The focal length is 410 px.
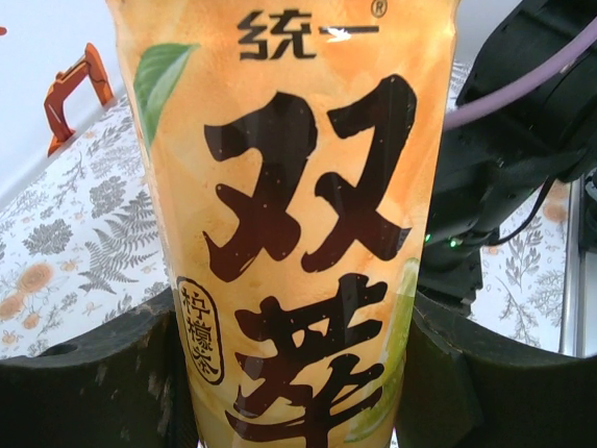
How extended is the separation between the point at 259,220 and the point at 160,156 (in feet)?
0.062

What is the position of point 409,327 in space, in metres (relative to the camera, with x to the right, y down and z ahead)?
(0.026, 0.024, 0.095)

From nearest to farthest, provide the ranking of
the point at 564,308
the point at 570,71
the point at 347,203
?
the point at 347,203, the point at 570,71, the point at 564,308

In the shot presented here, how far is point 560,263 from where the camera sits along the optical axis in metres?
0.466

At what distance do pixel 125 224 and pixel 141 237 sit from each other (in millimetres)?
33

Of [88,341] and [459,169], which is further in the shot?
[459,169]

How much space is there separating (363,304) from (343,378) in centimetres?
1.7

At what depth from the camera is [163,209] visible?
2.80 inches

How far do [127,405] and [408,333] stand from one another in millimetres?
61

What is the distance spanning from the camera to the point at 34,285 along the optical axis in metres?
0.482

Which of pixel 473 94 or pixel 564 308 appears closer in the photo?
pixel 473 94

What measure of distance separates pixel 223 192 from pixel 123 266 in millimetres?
480

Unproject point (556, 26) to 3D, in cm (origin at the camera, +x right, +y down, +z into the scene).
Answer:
(13.2, -10.1, 20.9)

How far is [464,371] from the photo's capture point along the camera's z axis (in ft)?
0.233

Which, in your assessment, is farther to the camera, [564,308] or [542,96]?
[564,308]

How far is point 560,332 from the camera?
0.420 metres

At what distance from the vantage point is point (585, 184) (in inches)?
20.45

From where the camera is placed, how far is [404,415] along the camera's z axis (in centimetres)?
10.2

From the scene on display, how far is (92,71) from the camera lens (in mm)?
680

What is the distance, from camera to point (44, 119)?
0.624 m

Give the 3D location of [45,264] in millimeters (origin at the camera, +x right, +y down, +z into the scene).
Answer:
(-316, 50, 500)

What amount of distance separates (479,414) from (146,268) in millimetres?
474

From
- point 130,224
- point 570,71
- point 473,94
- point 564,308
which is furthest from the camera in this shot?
point 130,224
